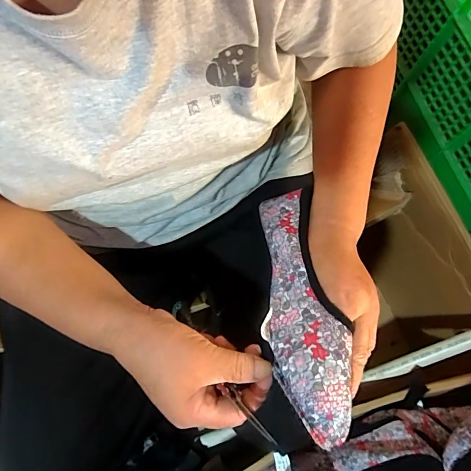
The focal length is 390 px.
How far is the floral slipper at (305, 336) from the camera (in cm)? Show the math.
Opposite edges: (265, 201), (342, 444)
Real size across the view: about 23.0 cm
Apparent size = sqrt((342 - 265)^2 + (444 - 201)^2) = 255 px
Distance = focal length * real size / apparent size = 390 * 23.0 / 255 = 35.2 cm
